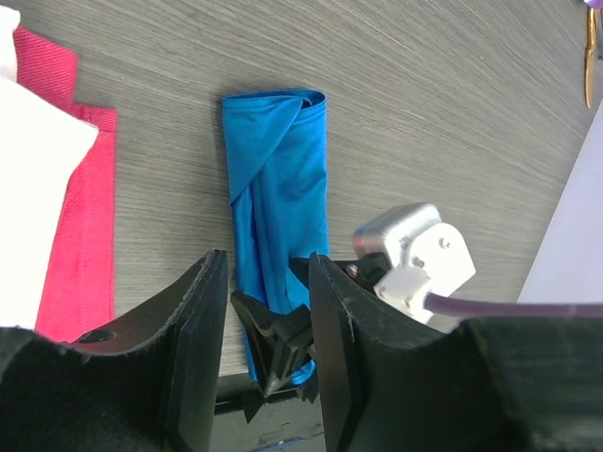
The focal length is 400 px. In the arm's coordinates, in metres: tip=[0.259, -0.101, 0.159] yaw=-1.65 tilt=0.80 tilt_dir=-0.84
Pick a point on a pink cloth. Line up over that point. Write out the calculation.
Pink cloth: at (77, 292)
Where the gripper would land: (137, 176)
Error right in the image: about -0.047 m
Error up in the image: about -0.068 m
Image right, in the arm's axes = (cos(yaw), sin(yaw)) = (cos(-1.65), sin(-1.65)) = (-0.079, -0.997)
Image up, in the arm's axes = (-sin(yaw), cos(yaw)) = (0.997, -0.079)
Move = error right * image right + error up * image up = -0.047 * (-0.079, -0.997) + (-0.068) * (0.997, -0.079) = (-0.064, 0.052) m
Target = tip + move = (0.259, -0.101) + (-0.064, 0.052) = (0.195, -0.049) m
Distance to move = sqrt((-0.064)^2 + 0.052^2) = 0.082 m
Lined up before moving (within 0.02 m)? 0.082 >= 0.02, so no
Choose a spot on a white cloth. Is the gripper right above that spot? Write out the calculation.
White cloth: at (15, 149)
Where the gripper would land: (137, 176)
Error right in the image: about -0.067 m
Error up in the image: about 0.032 m
Image right, in the arm's axes = (cos(yaw), sin(yaw)) = (cos(-1.65), sin(-1.65)) = (-0.079, -0.997)
Image up, in the arm's axes = (-sin(yaw), cos(yaw)) = (0.997, -0.079)
Move = error right * image right + error up * image up = -0.067 * (-0.079, -0.997) + 0.032 * (0.997, -0.079) = (0.037, 0.064) m
Target = tip + move = (0.259, -0.101) + (0.037, 0.064) = (0.296, -0.037) m
Distance to move = sqrt(0.037^2 + 0.064^2) = 0.074 m
Lined up (within 0.02 m)? 0.074 >= 0.02, so no
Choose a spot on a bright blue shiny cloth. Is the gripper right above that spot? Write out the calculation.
Bright blue shiny cloth: at (276, 139)
Where the gripper would land: (137, 176)
Error right in the image: about 0.097 m
Error up in the image: about 0.018 m
Image right, in the arm's axes = (cos(yaw), sin(yaw)) = (cos(-1.65), sin(-1.65)) = (-0.079, -0.997)
Image up, in the arm's axes = (-sin(yaw), cos(yaw)) = (0.997, -0.079)
Move = error right * image right + error up * image up = 0.097 * (-0.079, -0.997) + 0.018 * (0.997, -0.079) = (0.010, -0.098) m
Target = tip + move = (0.259, -0.101) + (0.010, -0.098) = (0.269, -0.199) m
Distance to move = sqrt(0.010^2 + (-0.098)^2) = 0.099 m
Lined up (within 0.02 m)? 0.099 >= 0.02, so no
